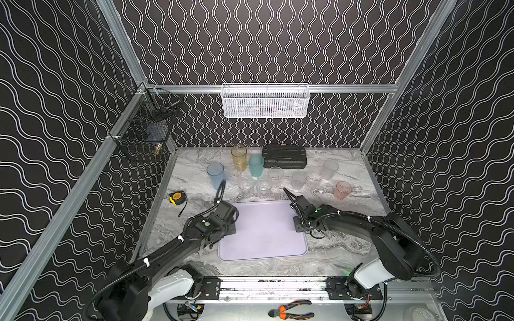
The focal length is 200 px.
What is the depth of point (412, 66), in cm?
85.3
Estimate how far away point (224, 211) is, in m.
0.650
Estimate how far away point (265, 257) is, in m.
0.823
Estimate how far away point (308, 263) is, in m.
0.819
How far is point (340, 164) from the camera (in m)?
1.162
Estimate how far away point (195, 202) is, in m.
0.997
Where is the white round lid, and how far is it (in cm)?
(416, 313), 71.4 cm
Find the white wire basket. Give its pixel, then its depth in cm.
(259, 100), 61.5 cm
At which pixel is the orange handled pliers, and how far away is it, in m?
(280, 312), 0.700 m
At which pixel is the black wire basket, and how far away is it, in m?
(143, 130), 0.952 m
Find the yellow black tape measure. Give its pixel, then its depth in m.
(176, 197), 0.975 m
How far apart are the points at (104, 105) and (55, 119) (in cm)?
20.5
